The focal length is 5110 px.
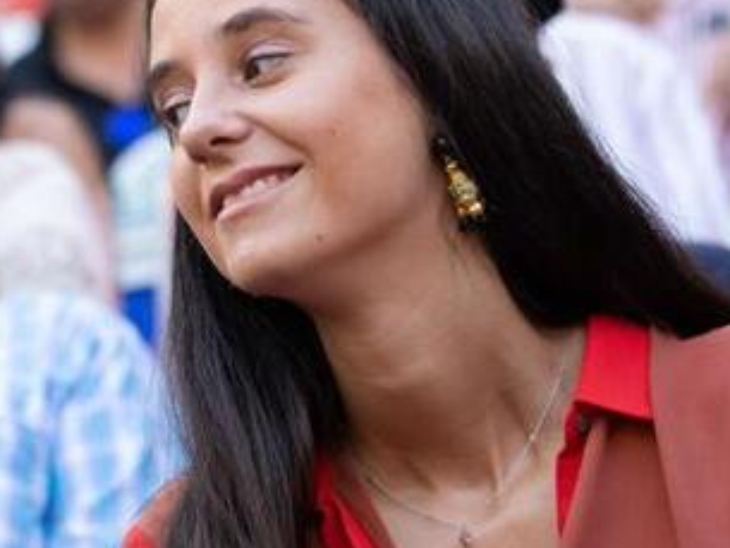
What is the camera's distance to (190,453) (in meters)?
5.13

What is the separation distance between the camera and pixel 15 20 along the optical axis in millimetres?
12796

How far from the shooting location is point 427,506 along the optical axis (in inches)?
201

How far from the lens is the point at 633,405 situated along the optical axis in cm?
491

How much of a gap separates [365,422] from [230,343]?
18 centimetres

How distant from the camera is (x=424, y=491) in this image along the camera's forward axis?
512 cm

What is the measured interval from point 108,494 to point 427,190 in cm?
156

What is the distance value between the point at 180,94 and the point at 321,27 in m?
0.19

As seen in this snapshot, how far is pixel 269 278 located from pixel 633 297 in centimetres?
43

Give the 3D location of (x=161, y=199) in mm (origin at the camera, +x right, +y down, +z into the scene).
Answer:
(-340, -124, 8553)

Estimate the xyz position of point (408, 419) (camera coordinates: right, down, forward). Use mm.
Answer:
(43, 146, 5098)

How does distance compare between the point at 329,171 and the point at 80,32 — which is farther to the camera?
the point at 80,32

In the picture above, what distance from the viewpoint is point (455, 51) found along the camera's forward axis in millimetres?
5087

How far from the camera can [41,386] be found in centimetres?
669

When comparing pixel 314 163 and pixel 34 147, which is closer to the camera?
pixel 314 163

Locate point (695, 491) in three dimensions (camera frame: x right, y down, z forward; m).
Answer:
(0.31, 0.20, 4.74)

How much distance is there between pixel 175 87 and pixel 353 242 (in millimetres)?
310

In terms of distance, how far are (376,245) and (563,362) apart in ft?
0.89

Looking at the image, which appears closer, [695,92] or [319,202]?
[319,202]

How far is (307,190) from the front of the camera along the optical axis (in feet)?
16.3

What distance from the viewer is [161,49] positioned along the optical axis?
5.18 m
